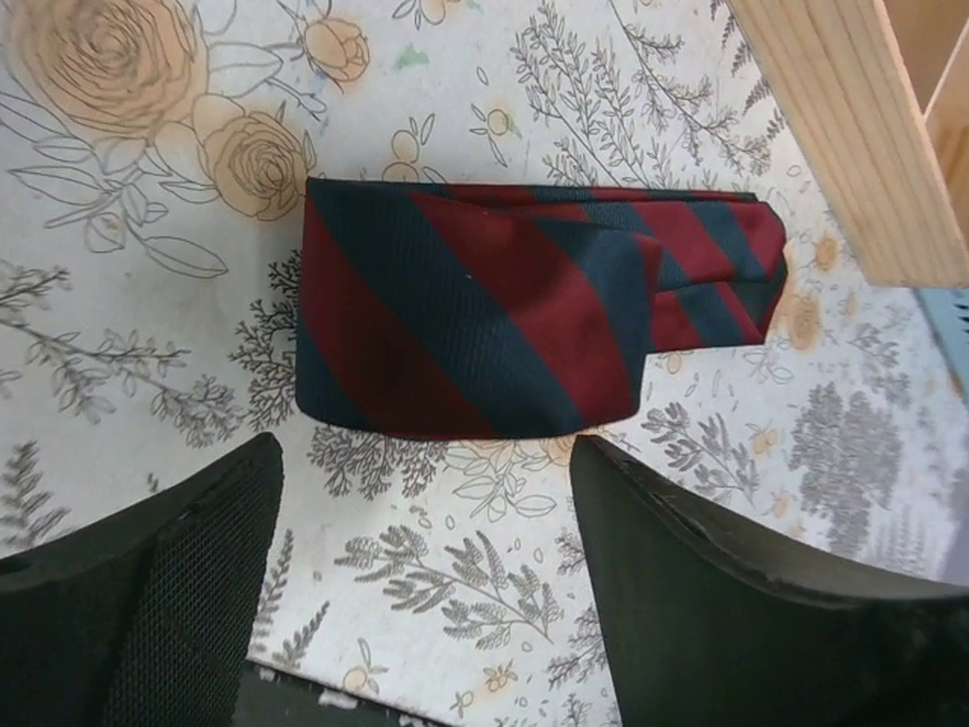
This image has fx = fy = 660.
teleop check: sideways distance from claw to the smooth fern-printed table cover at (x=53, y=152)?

Left 0.082 m

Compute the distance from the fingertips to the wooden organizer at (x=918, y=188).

0.286 m

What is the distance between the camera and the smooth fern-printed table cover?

0.143 m

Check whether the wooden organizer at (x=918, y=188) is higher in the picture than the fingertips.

Yes

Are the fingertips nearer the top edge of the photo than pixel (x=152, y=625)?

Yes

